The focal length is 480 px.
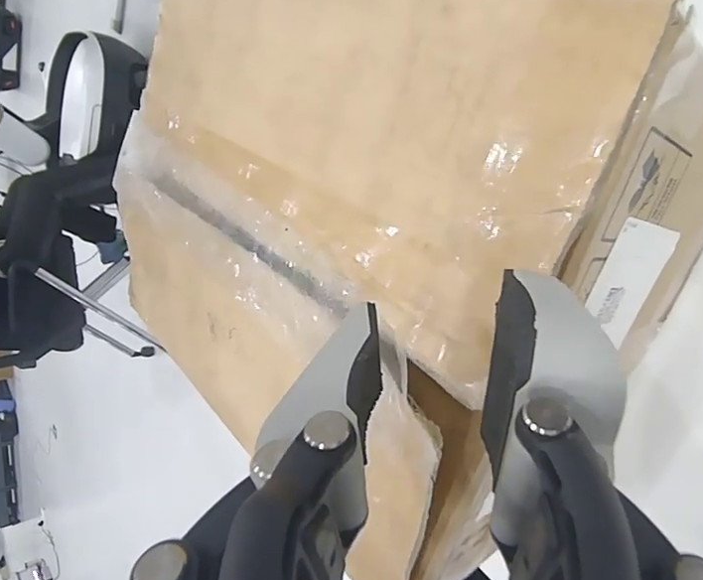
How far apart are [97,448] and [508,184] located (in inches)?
152.27

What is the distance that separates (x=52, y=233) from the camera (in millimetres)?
1912

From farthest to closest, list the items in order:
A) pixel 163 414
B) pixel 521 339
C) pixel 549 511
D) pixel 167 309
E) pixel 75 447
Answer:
pixel 75 447
pixel 163 414
pixel 167 309
pixel 521 339
pixel 549 511

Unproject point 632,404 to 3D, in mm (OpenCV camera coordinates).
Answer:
(164, 68, 256)

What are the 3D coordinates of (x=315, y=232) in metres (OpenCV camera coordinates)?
(-0.014, -0.022, 0.189)

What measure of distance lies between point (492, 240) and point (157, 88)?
0.259 meters

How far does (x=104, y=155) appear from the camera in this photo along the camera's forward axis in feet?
6.981

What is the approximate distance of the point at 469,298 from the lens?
0.137 m

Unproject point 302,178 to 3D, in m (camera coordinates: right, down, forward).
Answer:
(-0.020, -0.045, 0.198)

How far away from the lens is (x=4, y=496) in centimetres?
491.4

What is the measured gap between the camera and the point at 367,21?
0.170 metres

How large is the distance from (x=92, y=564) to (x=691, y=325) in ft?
15.416

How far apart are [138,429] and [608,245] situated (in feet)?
10.111

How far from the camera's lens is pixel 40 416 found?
4.475 meters

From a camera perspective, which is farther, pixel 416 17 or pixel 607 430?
pixel 416 17

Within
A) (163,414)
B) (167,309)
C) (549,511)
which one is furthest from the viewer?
(163,414)

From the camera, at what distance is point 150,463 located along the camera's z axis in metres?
2.758

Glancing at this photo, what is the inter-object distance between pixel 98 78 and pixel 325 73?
220.5 centimetres

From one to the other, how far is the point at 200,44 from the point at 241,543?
266 mm

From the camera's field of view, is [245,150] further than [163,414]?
No

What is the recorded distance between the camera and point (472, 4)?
13.6 cm

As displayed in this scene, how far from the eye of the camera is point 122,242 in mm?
2370

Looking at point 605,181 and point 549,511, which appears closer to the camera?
point 549,511
